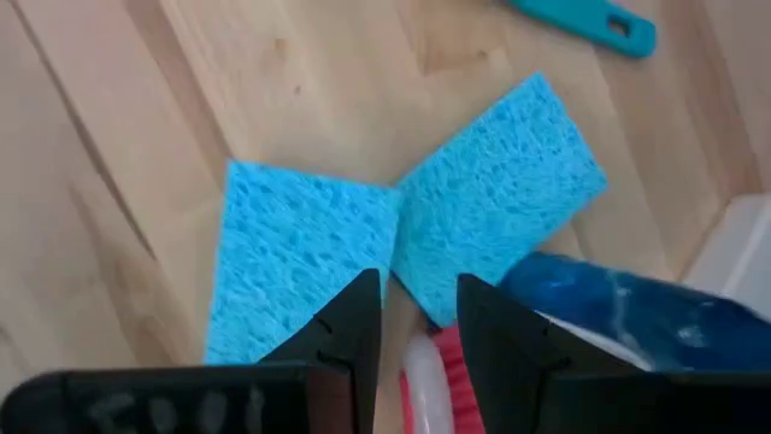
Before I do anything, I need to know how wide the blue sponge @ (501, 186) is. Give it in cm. Probably around 5.9 centimetres.
